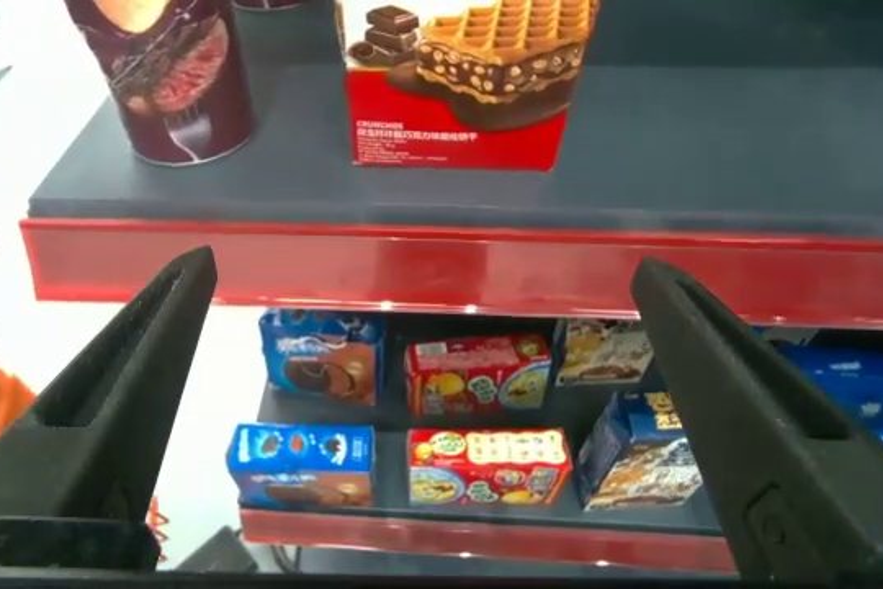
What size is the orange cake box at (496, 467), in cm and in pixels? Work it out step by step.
Actual size: about 15.0 cm
Edges: (409, 467), (571, 467)
Size in the image = 571 - 409 = 162 px
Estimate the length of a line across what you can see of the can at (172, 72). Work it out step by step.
Actual size: about 5.9 cm
Edges: (109, 86), (240, 58)
Size in the image = sqrt((240 - 109)^2 + (86 - 58)^2) = 134 px
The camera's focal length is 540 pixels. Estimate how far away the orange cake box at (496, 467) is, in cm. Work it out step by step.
Depth = focal length * actual size / size in the image = 540 * 15.0 / 162 = 50.0 cm
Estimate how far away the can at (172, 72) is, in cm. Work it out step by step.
Depth = focal length * actual size / size in the image = 540 * 5.9 / 134 = 23.8 cm
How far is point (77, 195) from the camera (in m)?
0.245
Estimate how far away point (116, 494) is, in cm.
8.0
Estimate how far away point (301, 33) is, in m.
0.351
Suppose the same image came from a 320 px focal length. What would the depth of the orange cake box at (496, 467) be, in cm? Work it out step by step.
Depth = focal length * actual size / size in the image = 320 * 15.0 / 162 = 29.6 cm
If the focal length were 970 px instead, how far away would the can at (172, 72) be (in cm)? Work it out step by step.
Depth = focal length * actual size / size in the image = 970 * 5.9 / 134 = 42.7 cm
